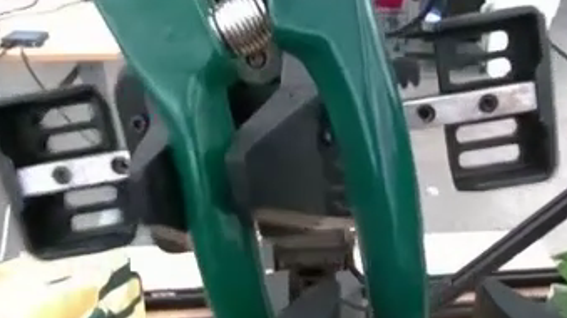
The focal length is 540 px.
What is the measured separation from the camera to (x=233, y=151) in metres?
0.109

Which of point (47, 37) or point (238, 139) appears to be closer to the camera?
point (238, 139)

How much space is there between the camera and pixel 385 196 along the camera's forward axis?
0.099 meters

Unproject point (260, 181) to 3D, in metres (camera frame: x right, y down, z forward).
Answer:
(-0.004, 0.005, 0.112)

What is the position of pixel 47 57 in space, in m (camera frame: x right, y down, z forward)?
(-0.710, -0.302, 1.812)

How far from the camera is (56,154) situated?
20.2cm

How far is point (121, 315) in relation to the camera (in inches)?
21.24

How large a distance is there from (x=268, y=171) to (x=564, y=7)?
5934 millimetres

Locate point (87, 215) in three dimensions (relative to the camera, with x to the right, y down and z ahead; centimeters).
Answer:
(-6.9, 2.1, 20.6)

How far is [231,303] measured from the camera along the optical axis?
0.363 ft

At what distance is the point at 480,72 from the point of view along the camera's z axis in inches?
7.03

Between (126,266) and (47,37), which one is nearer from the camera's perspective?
(126,266)

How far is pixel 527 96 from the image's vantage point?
0.547 ft

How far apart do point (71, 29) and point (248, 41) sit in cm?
207.1

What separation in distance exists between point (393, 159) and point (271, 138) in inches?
1.12

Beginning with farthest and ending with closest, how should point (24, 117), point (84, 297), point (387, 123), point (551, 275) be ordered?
1. point (551, 275)
2. point (84, 297)
3. point (24, 117)
4. point (387, 123)

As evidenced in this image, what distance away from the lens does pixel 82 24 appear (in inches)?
81.93

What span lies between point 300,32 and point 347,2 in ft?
0.034

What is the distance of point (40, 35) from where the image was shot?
6.170 ft

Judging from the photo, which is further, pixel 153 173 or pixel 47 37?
pixel 47 37

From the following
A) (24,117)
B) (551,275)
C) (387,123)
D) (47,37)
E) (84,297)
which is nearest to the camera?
(387,123)

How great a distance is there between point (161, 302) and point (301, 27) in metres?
0.632

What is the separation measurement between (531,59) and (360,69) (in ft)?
0.312
